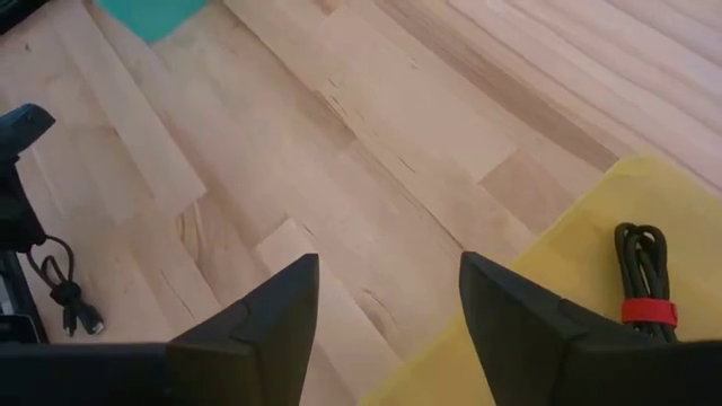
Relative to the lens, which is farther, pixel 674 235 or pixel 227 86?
pixel 227 86

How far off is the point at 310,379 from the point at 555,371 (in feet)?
0.83

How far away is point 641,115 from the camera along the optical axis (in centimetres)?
29.6

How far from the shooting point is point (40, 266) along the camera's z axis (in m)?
0.36

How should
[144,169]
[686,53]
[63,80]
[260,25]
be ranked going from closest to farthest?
[686,53]
[144,169]
[260,25]
[63,80]

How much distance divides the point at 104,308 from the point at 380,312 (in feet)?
0.83

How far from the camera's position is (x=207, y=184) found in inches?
13.95

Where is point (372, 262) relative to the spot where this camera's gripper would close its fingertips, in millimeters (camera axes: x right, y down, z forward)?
(1, 27, 191)

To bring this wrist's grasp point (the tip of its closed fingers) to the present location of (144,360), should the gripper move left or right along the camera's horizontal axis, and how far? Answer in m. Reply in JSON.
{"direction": "left", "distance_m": 0.031}

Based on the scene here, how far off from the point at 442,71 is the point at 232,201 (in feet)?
0.76

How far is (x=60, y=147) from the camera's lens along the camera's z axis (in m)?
0.41

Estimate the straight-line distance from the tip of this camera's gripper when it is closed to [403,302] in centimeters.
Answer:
18.7

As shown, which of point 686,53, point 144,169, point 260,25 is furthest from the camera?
point 260,25

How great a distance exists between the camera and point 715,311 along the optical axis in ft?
0.80

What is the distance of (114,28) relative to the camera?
0.46m

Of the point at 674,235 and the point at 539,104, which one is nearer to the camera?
the point at 674,235

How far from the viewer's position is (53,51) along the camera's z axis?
0.47 m

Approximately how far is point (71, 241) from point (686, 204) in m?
0.54

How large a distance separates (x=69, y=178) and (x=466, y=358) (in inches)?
17.04

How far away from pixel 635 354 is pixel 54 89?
587mm

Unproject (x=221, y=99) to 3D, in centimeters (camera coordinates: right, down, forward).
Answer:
(-14.3, -11.2, 38.4)

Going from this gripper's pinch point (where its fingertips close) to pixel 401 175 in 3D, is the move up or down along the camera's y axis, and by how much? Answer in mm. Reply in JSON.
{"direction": "up", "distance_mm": 45}

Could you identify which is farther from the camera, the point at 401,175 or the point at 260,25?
the point at 260,25

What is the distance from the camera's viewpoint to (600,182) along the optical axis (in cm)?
28.6

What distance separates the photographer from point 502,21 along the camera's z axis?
1.146 ft

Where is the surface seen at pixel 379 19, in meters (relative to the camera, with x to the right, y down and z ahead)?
(0.022, -0.193, 0.379)

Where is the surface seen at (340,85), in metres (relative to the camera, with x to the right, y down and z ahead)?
(-0.018, -0.119, 0.362)
